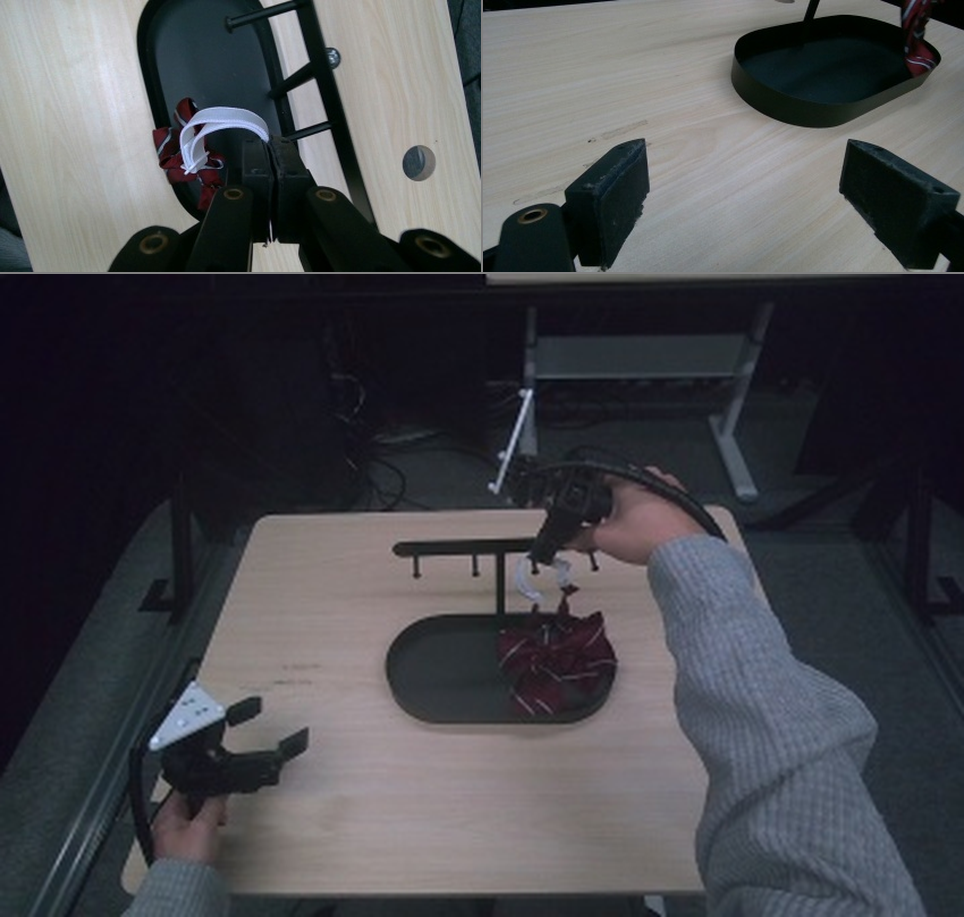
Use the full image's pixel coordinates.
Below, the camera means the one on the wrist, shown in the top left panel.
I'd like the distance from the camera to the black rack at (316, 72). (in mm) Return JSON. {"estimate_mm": 140}
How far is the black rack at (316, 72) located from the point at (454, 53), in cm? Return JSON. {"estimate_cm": 33.1}
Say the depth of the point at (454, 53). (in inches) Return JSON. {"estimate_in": 13.4}
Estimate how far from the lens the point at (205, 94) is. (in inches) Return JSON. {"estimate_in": 12.1}
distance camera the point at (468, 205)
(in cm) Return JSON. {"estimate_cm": 35.0}
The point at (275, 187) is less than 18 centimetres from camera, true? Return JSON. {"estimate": true}
